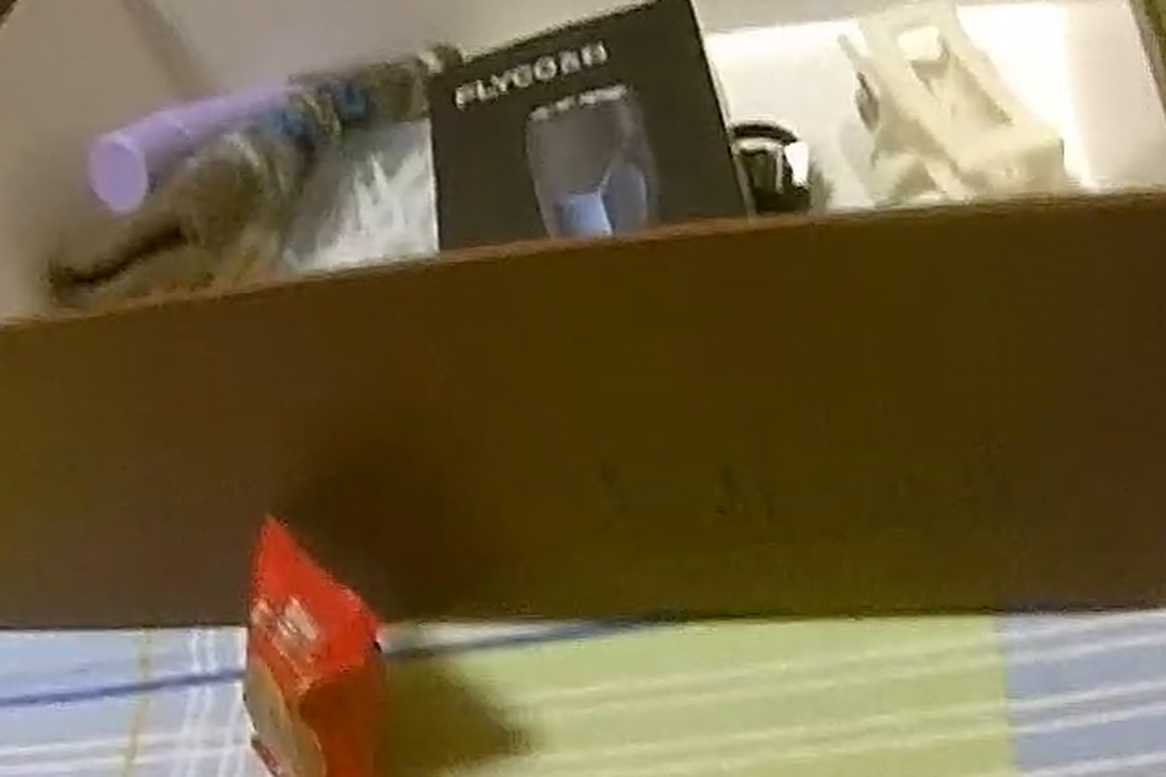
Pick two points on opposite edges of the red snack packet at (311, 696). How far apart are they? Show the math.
True span ≈ 3.1 cm
Edge pixels: (246, 696), (382, 696)
Apparent span = 382 − 246 = 136 px
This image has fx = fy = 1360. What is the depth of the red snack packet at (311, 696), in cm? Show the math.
Distance from the camera = focal length × true span ÷ apparent span = 1360 × 3.1 ÷ 136 = 31.0 cm
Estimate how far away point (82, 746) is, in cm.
36.0
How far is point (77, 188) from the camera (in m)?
0.45
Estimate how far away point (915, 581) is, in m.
0.29
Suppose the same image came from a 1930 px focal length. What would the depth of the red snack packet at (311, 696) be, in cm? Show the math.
Distance from the camera = focal length × true span ÷ apparent span = 1930 × 3.1 ÷ 136 = 44.0 cm
